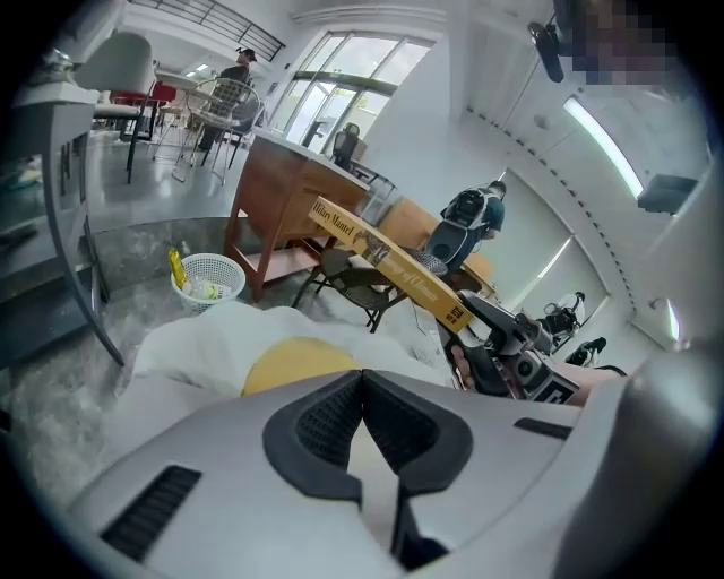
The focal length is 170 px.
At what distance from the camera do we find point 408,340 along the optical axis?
149.2 centimetres

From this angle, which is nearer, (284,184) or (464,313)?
(464,313)

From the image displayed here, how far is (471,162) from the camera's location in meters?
2.23

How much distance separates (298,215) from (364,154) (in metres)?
3.10

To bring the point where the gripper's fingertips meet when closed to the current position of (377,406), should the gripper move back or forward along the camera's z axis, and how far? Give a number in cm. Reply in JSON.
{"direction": "back", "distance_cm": 2.5}

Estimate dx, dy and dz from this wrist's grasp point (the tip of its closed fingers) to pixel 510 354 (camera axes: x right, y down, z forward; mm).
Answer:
(178, 31, 55)

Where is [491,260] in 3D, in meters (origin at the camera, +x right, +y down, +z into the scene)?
(2.309, -0.457, 2.597)

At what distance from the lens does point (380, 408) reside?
82 mm

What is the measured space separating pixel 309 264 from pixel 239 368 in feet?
3.08

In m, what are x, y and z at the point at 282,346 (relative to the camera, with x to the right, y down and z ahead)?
(-0.263, 0.201, 0.525)

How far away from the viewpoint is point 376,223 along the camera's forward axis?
10.048 ft

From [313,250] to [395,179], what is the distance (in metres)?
2.40

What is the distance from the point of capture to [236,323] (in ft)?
1.59

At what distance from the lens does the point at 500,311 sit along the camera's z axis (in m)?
0.18

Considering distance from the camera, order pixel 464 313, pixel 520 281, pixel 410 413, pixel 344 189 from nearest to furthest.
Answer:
pixel 410 413
pixel 464 313
pixel 344 189
pixel 520 281

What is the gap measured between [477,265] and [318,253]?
2.62m

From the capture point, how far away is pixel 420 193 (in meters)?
2.70

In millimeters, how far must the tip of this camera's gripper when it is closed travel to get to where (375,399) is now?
26

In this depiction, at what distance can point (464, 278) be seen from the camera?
2166mm

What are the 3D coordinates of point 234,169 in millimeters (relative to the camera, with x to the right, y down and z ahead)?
(-1493, -1391, 1518)

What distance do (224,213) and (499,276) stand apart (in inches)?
147.92

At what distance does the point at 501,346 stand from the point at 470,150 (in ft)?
11.58

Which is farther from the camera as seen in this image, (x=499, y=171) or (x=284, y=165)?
(x=499, y=171)

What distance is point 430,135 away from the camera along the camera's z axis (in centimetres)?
232.5

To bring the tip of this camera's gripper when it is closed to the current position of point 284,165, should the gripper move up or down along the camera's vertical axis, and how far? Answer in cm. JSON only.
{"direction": "up", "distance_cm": 52.6}

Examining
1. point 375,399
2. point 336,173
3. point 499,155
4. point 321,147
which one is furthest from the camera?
point 321,147

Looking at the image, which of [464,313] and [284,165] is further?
[284,165]
